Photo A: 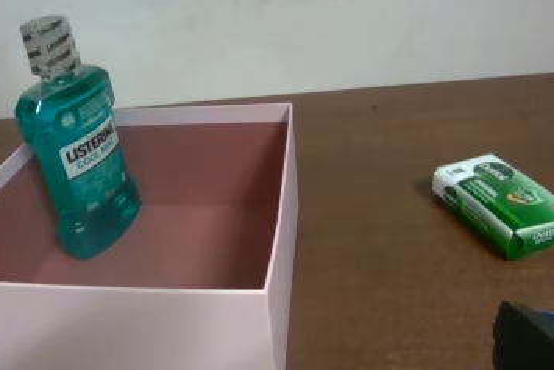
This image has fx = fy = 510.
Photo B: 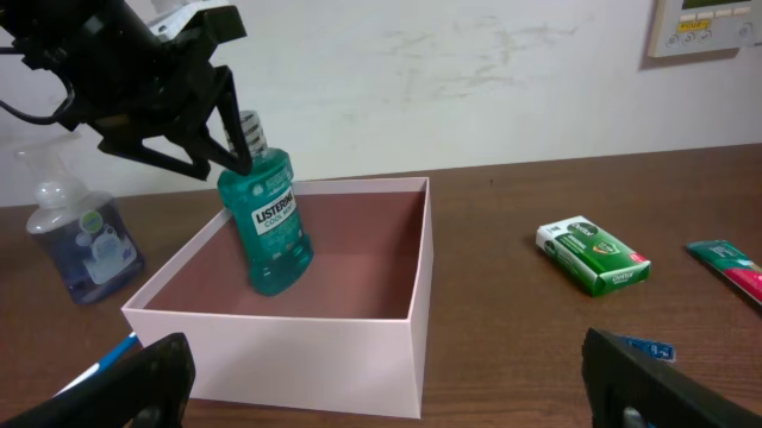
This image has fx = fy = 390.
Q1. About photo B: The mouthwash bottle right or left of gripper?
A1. left

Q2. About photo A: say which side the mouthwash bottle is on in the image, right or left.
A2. left

